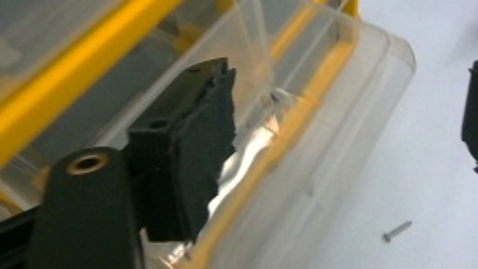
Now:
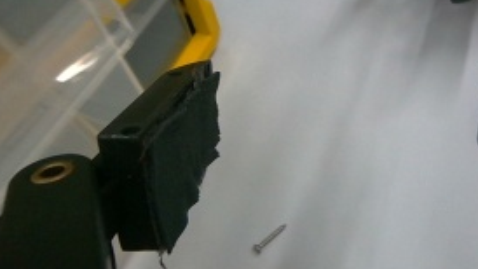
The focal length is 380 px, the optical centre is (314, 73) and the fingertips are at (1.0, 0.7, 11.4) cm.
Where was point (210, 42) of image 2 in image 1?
[351, 50]
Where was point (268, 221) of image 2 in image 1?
[396, 216]
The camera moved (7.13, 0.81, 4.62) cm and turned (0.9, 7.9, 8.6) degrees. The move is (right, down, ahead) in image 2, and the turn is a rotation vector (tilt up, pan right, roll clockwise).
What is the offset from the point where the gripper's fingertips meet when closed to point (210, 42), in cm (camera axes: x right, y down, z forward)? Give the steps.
In image 1: (351, 50)
Lens distortion: small
Corrected for the turn = (351, 50) rotated by (-0.9, -7.9, -8.6) degrees = (295, 55)
Disparity in x = 295 - 210 = 85 px
Pixels from centre = 295 - 314 = -19 px
Depth = (focal length × move right - pixels from centre × move ahead) / disparity = (380 × 7.13 - (-19) × 4.62) / 85 = (2709.4 - (-87.78)) / 85 = 2797.18 / 85 = 32.9 cm
Right of the camera = (x - centre x) × depth / focal length = (210 - 314) × 32.9 / 380 = -9.0 cm
Down from the camera = (y - centre y) × depth / focal length = (42 - 73) × 32.9 / 380 = -2.7 cm
Offset = (right, down, depth) - fingertips = (-9.0, -2.7, 32.9) - (1.0, 0.7, 11.4) = (-10.0, -3.4, 21.5) cm
Between the fingers? no
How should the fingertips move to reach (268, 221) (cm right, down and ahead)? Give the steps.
In image 1: (396, 216)
Lens distortion: small
Corrected for the turn = (396, 216) rotated by (-0.9, -7.9, -8.6) degrees = (363, 210)
Disparity in x = 363 - 268 = 95 px
Pixels from centre = 363 - 314 = 49 px
Depth = (focal length × move right - pixels from centre × move ahead) / disparity = (380 × 7.13 - 49 × 4.62) / 95 = (2709.4 - 226.38) / 95 = 2483.02 / 95 = 26.1 cm
Right of the camera = (x - centre x) × depth / focal length = (268 - 314) × 26.1 / 380 = -3.2 cm
Down from the camera = (y - centre y) × depth / focal length = (221 - 73) × 26.1 / 380 = 10.2 cm
Offset = (right, down, depth) - fingertips = (-3.2, 10.2, 26.1) - (1.0, 0.7, 11.4) = (-4.2, 9.5, 14.7) cm
Between the fingers? no
